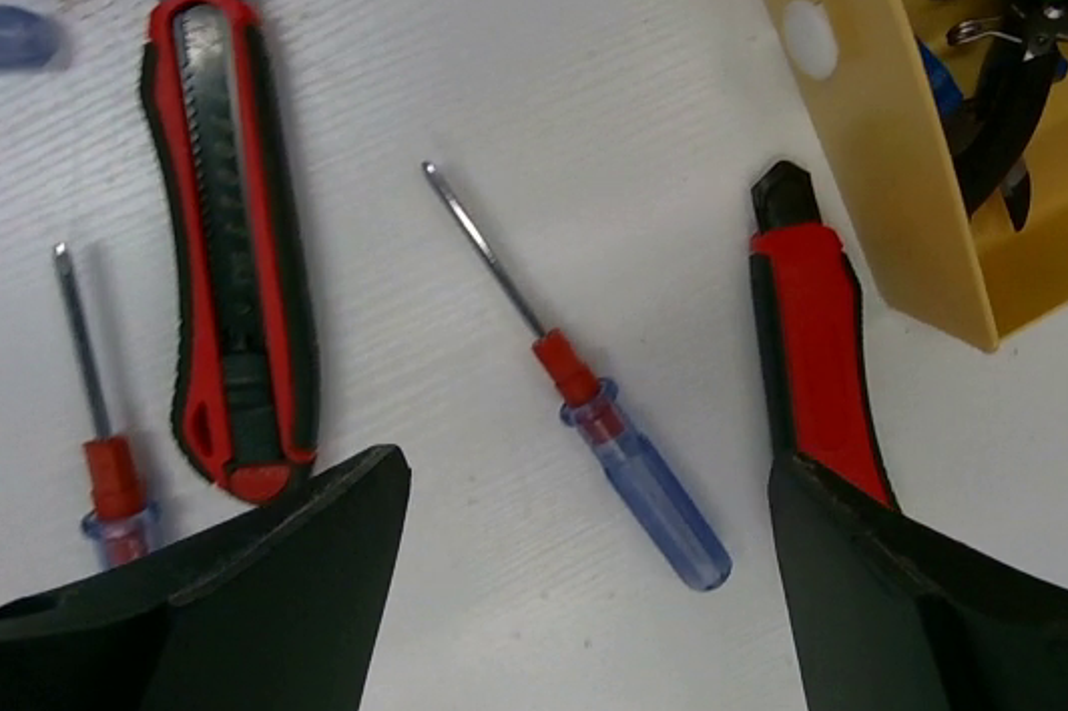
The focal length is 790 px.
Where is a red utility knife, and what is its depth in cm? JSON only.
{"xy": [247, 392], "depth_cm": 21.8}
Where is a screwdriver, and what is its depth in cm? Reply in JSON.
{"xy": [639, 475], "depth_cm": 24.9}
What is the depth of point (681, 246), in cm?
24.5
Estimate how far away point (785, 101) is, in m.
0.239
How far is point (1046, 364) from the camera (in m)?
0.279
